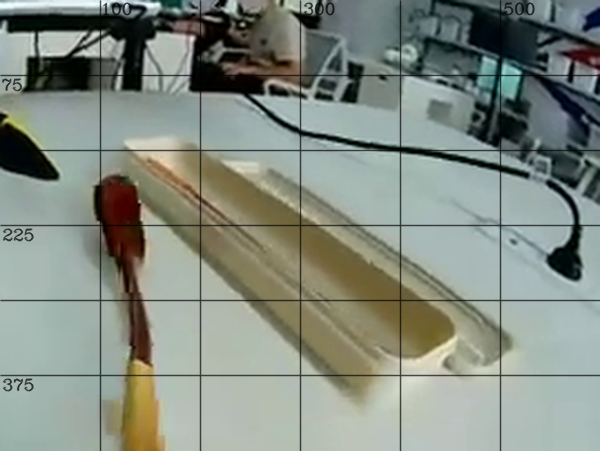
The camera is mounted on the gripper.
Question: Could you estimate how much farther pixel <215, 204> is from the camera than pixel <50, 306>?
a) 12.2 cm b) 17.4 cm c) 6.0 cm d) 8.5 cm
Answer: a)

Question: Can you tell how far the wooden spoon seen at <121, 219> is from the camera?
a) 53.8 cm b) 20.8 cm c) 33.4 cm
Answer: b)

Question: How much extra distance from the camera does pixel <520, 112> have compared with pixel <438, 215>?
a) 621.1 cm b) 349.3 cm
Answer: b)

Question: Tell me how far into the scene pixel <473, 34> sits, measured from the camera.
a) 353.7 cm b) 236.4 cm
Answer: a)

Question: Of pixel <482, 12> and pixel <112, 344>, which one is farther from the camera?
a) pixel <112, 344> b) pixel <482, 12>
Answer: b)

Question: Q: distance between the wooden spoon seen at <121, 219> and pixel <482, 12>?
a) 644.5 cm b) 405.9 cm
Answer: b)

